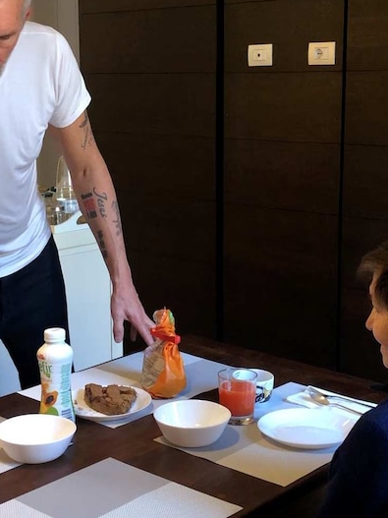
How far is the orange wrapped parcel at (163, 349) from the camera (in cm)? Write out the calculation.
Edge pixels: (164, 308), (163, 399)
Actual size parallel to the image plane ≈ 17.8 cm
Size in the image = √((164 − 163)² + (399 − 308)²) = 91 px
Focal length ≈ 880 px
Depth = focal length × actual size ÷ size in the image = 880 × 17.8 ÷ 91 = 172.1 cm
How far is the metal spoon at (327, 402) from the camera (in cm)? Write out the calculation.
Edge pixels: (306, 392), (364, 412)
Actual size parallel to the image plane ≈ 11.9 cm
Size in the image = √((364 − 306)² + (412 − 392)²) = 61 px
Depth = focal length × actual size ÷ size in the image = 880 × 11.9 ÷ 61 = 171.7 cm
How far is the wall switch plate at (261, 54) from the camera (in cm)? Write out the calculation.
Edge pixels: (247, 55), (272, 55)
Actual size parallel to the image plane ≈ 10.7 cm
Size in the image = 272 − 247 = 25 px
Depth = focal length × actual size ÷ size in the image = 880 × 10.7 ÷ 25 = 376.6 cm
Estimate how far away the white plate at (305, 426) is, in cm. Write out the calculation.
Edge pixels: (257, 426), (352, 426)
Actual size parallel to the image plane ≈ 16.9 cm
Size in the image = 352 − 257 = 95 px
Depth = focal length × actual size ÷ size in the image = 880 × 16.9 ÷ 95 = 156.5 cm
